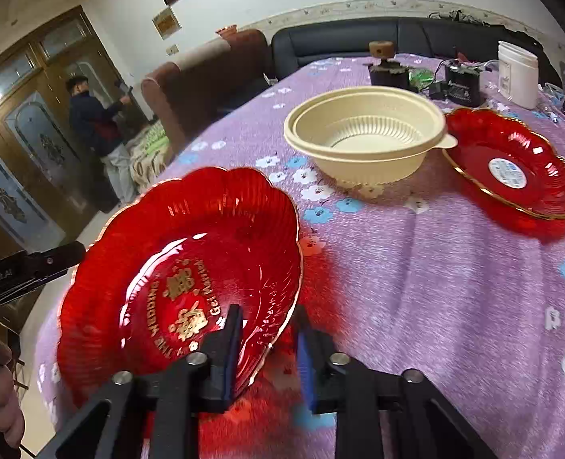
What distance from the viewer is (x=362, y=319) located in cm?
12.7

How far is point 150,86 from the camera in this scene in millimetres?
979

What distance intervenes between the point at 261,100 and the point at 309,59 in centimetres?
117.8

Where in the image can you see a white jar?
[517, 74]

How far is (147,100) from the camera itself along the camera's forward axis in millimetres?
1074

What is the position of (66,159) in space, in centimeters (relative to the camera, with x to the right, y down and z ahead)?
(-247.0, -88.7, 196.0)

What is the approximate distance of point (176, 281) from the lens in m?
0.18

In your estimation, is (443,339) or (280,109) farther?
(280,109)

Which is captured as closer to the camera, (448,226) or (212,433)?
(212,433)

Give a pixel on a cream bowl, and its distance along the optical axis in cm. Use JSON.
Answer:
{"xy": [364, 130], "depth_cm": 24.5}

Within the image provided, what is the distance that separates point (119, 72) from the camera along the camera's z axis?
219.7 centimetres

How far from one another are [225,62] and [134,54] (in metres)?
1.93

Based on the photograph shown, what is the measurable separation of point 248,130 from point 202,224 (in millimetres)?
181

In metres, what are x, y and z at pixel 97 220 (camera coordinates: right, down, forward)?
(-2.108, -0.140, 2.254)

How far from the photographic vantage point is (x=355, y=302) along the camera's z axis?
0.444 ft

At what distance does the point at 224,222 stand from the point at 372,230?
0.12 m

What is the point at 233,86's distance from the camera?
1345 mm

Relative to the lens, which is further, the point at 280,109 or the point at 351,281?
the point at 280,109

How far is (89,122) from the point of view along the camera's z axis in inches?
54.58
